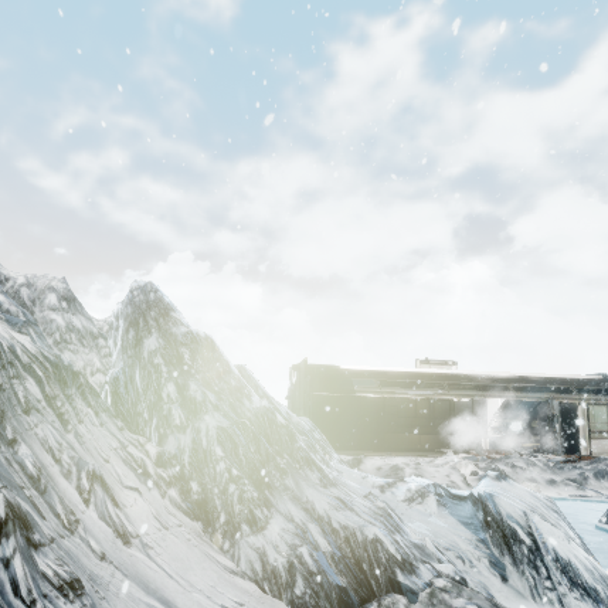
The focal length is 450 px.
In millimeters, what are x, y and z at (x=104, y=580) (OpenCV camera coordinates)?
(-1599, 2219, 3274)

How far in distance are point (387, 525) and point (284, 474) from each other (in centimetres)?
170

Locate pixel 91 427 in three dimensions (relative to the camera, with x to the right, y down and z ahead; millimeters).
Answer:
(-2817, 1658, 5661)

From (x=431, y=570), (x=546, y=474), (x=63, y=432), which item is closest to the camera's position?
(x=63, y=432)

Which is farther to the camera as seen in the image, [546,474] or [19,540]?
[546,474]

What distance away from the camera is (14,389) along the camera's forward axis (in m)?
4.47

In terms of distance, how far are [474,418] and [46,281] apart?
1991 cm

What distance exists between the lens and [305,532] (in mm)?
5798

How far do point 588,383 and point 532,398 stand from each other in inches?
218

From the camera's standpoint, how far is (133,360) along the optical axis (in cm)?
852

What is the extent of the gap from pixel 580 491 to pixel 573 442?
760 cm

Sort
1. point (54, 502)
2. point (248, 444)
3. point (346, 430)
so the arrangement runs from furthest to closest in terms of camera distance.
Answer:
point (346, 430) → point (248, 444) → point (54, 502)

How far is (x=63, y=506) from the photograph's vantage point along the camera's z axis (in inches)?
144

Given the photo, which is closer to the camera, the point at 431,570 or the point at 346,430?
the point at 431,570

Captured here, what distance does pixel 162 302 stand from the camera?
9436 mm

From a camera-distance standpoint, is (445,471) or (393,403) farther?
(393,403)

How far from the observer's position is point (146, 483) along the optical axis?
5441 mm

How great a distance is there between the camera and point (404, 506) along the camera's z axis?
7.92 metres

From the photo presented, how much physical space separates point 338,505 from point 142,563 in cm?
309

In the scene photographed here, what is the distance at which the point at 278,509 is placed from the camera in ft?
20.1

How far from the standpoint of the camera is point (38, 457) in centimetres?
405

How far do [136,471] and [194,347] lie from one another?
3195 mm

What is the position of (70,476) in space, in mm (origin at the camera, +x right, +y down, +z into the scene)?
(-2331, 1737, 4185)
